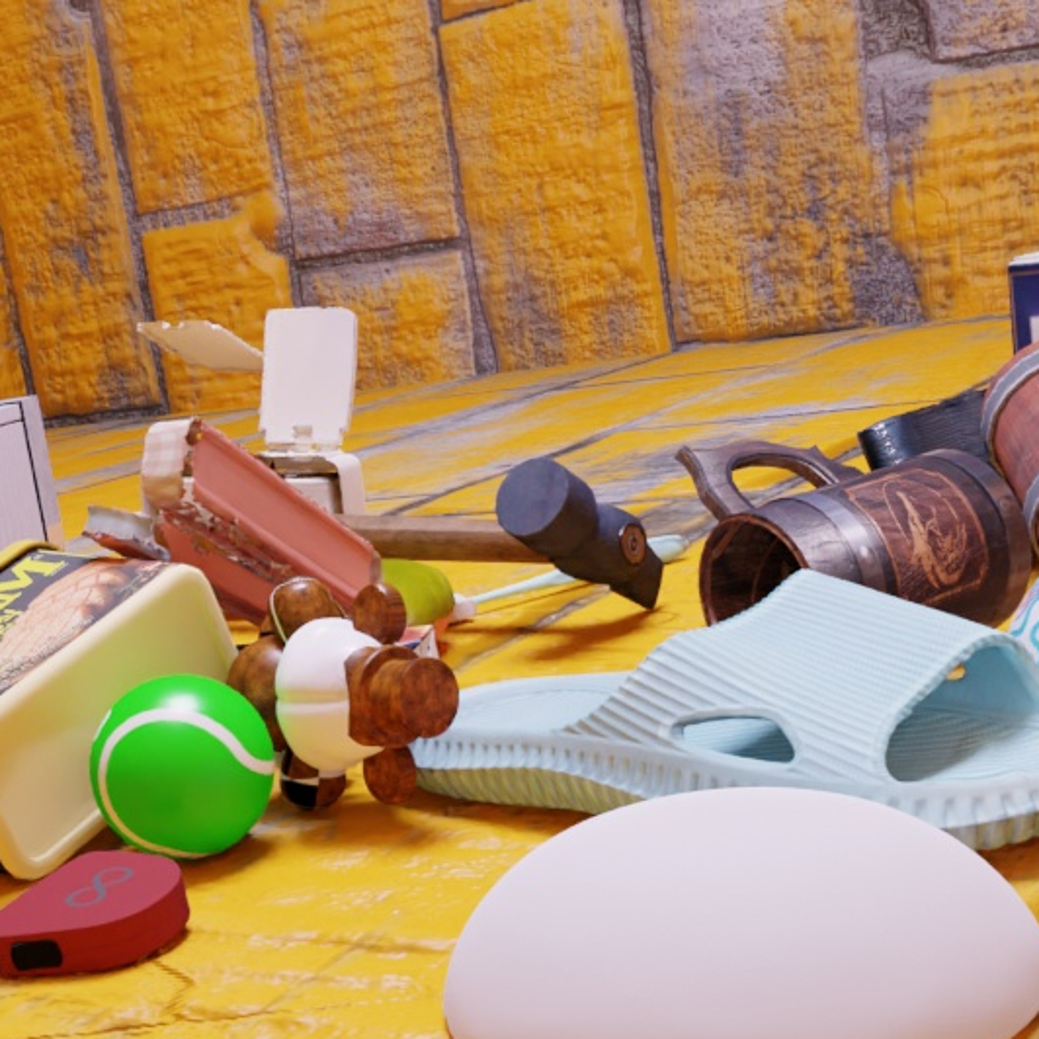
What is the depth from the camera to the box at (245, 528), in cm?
76.4
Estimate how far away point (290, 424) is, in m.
1.04
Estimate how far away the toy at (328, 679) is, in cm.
65.0
